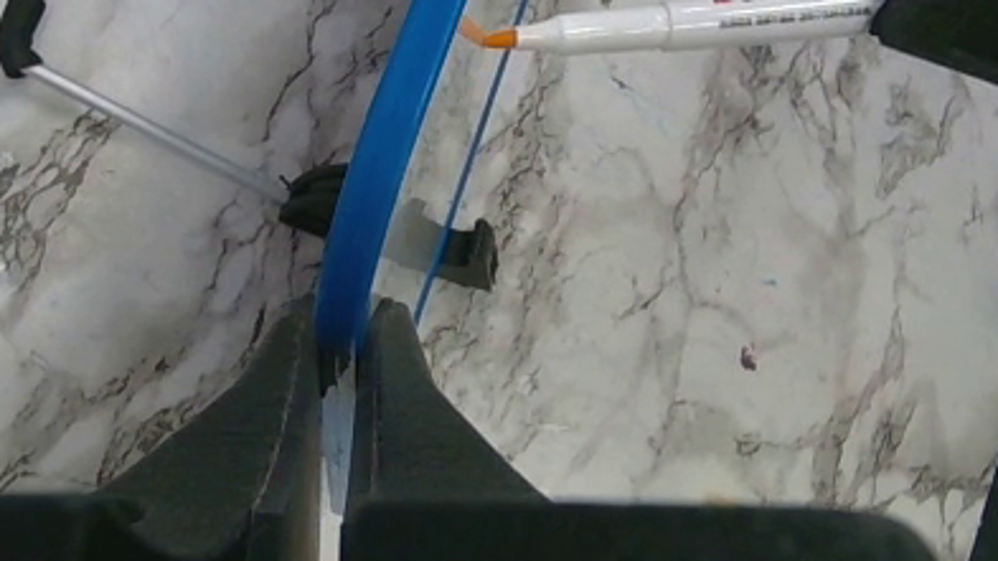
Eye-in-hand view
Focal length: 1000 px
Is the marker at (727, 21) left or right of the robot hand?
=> Right
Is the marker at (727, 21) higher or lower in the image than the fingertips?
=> Higher
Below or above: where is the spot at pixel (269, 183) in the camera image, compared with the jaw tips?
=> Above
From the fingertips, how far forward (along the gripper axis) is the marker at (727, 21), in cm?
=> Approximately 6.5 cm
